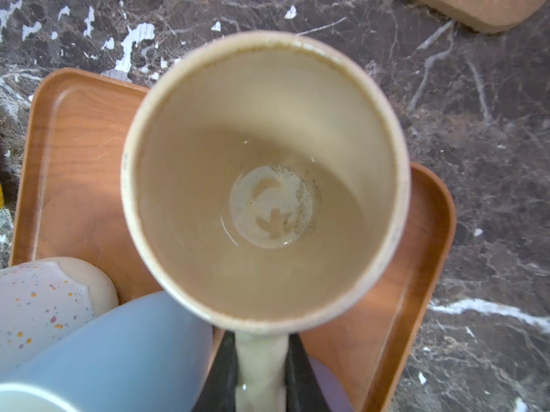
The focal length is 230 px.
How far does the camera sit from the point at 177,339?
12.2cm

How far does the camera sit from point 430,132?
156 millimetres

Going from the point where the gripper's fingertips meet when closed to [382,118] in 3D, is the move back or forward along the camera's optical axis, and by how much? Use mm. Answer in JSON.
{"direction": "back", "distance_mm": 28}

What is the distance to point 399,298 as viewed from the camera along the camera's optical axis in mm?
162

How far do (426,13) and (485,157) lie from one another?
0.092 meters

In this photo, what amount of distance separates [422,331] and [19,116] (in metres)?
0.356

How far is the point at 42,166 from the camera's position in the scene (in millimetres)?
178

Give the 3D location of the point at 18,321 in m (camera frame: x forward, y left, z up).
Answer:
(0.111, 0.134, -0.056)

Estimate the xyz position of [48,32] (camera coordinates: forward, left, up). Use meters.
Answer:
(0.175, 0.185, 0.132)

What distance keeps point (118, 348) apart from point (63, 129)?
0.176 meters

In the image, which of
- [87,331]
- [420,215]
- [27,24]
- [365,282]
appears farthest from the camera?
[27,24]

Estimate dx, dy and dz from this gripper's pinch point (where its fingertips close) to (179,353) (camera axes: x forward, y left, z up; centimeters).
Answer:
(2.3, 4.2, -2.2)

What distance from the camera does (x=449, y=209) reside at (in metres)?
0.144

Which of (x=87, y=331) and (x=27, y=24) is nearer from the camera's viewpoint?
(x=87, y=331)

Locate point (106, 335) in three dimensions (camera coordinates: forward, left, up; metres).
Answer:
(0.099, 0.077, -0.055)

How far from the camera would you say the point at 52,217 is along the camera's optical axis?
0.183 m

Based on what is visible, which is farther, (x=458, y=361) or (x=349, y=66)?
(x=458, y=361)

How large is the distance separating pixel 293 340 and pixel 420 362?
5.78 inches

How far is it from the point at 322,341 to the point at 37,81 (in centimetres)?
29.9

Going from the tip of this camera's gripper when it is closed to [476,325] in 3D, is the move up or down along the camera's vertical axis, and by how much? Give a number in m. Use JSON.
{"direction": "down", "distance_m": 0.023}

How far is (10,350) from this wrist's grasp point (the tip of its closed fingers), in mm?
123

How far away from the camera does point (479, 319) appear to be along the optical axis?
0.162m

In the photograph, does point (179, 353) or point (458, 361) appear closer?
point (179, 353)

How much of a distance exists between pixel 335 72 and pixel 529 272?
18.5cm

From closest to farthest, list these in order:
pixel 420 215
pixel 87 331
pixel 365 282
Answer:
pixel 365 282
pixel 87 331
pixel 420 215

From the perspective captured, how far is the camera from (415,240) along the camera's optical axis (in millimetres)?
158

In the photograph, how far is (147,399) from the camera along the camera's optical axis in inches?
3.47
